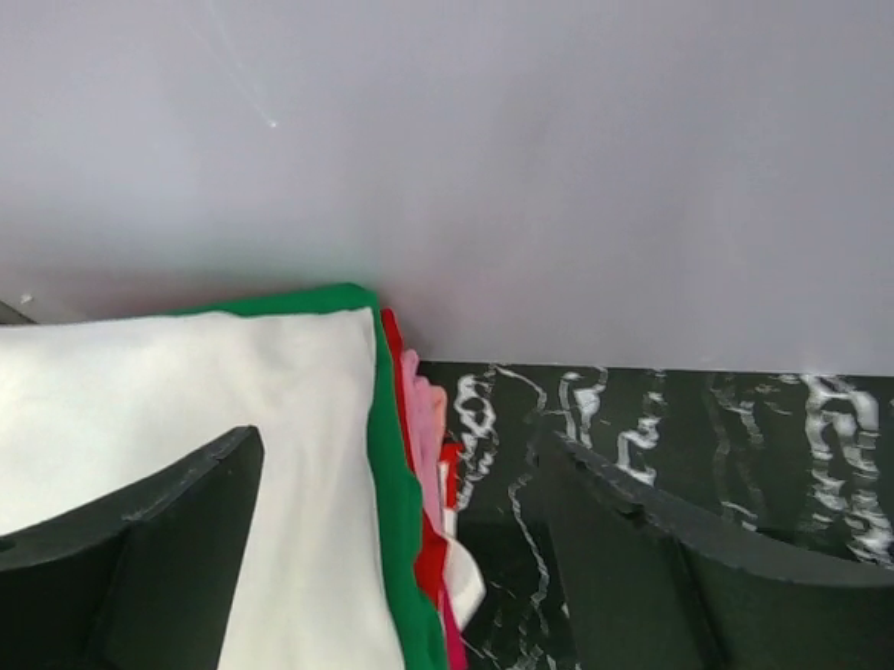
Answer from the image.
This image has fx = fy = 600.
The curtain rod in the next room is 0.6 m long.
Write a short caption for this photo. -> Gripper above a stack of colourful fabrics
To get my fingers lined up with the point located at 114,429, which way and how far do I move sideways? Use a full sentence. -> Laterally, the point located at 114,429 lies away from the gripper tips by 11.8 centimeters to the left.
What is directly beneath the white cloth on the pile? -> A green cloth
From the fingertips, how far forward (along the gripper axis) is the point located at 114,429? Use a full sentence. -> Along where the gripper points, the separation between its tips and the point located at 114,429 is 5.7 centimeters.
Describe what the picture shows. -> Two dark gripper fingers reach over a stack of white, green, red and pink fabrics lying on a black surface with white marbling, beside a plain pale grey surface.
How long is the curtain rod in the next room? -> 0.6 m
